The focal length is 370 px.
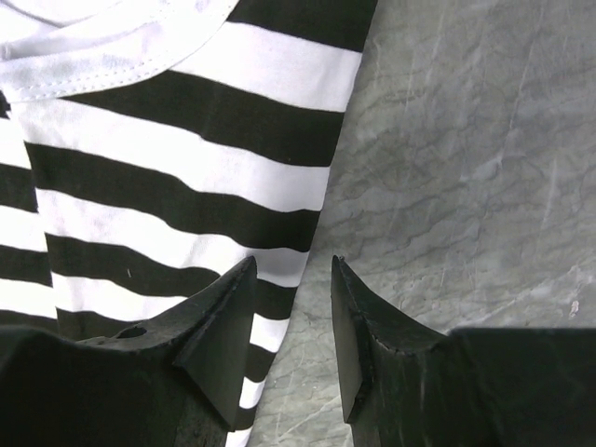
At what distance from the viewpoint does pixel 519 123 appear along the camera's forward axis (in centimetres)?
13.3

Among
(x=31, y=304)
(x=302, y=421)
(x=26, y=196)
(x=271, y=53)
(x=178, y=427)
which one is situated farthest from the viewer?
(x=302, y=421)

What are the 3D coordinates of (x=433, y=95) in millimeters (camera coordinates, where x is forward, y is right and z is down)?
(130, 46, -45)

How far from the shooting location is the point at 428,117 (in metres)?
0.133

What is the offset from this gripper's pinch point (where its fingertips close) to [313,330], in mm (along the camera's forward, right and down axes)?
(27, 9, 34)

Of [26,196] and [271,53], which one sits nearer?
[271,53]

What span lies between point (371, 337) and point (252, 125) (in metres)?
0.084

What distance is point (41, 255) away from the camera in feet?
0.526

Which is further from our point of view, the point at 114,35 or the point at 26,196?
the point at 26,196

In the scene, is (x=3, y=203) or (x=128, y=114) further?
(x=3, y=203)

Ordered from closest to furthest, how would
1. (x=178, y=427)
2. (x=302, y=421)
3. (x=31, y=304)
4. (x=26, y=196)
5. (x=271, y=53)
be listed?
(x=178, y=427)
(x=271, y=53)
(x=26, y=196)
(x=31, y=304)
(x=302, y=421)

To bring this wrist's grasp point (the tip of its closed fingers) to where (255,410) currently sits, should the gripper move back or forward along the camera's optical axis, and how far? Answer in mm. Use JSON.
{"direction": "forward", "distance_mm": 42}

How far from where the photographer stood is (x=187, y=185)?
0.138 meters

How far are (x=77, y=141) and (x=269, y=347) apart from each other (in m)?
0.118

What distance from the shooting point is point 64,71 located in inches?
4.62

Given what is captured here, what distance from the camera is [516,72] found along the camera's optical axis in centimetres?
12.6

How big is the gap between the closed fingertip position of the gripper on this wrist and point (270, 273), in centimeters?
1.2

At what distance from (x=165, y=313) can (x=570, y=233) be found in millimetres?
158

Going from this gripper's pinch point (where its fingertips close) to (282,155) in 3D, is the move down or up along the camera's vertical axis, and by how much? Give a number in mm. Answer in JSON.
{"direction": "up", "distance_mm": 42}

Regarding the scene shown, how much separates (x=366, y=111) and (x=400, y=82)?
1.5 cm

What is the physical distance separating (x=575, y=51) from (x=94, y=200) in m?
0.182

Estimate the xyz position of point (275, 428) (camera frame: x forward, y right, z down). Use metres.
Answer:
(0.207, -0.017, 0.118)

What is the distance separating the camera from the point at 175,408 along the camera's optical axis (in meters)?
0.063

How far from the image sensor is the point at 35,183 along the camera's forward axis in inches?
5.42

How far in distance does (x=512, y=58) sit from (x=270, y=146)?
0.088 metres

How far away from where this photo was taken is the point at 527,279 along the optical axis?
160 mm

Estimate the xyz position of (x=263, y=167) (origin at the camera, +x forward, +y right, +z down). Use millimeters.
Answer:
(133, -15, -20)
